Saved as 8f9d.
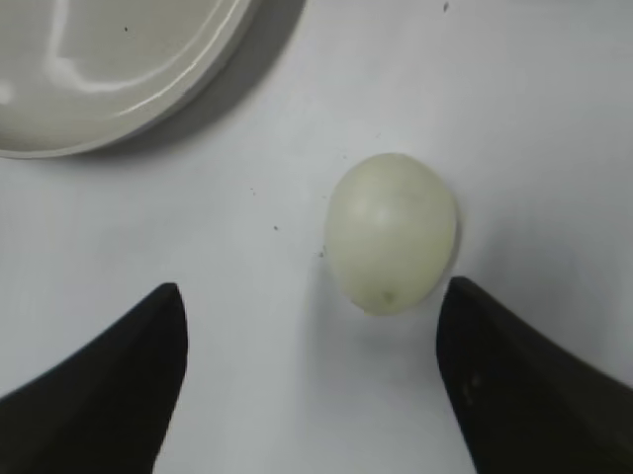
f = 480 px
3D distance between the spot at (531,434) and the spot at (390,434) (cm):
13.1
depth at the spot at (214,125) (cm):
19.8
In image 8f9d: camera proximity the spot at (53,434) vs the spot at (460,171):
spot at (53,434)
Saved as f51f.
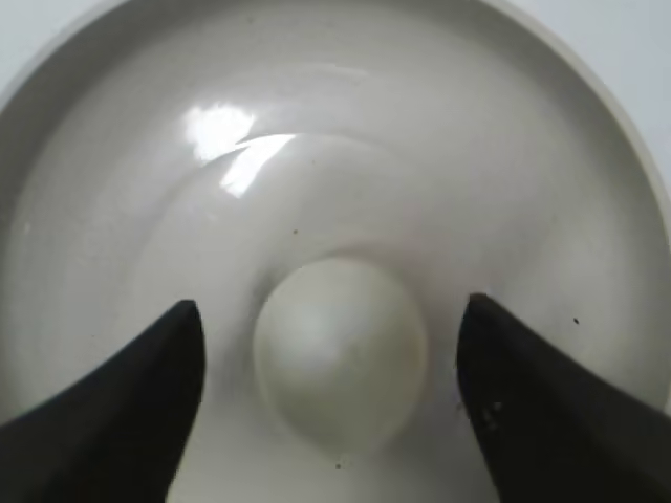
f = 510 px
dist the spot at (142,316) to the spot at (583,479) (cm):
12.1
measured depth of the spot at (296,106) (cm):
15.3
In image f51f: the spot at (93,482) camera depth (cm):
6.6
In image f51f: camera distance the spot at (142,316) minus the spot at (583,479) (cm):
8.0
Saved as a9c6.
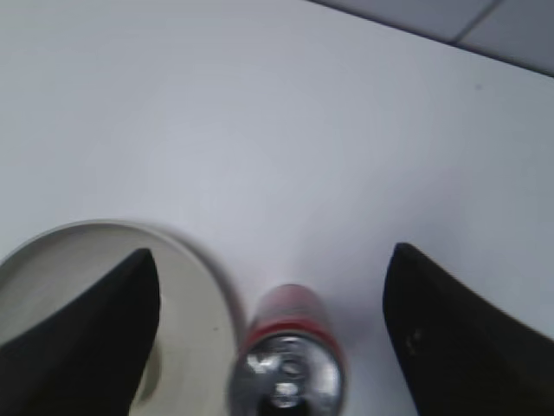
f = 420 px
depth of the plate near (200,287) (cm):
32.3
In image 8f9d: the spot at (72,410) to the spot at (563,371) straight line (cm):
7.5
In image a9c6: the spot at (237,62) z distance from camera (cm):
34.3
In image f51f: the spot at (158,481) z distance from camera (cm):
9.3
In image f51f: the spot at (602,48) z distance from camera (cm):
14.8
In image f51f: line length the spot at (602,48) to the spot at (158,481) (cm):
15.5
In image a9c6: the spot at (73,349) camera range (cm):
7.2
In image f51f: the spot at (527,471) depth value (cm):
8.8
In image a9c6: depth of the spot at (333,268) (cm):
31.7
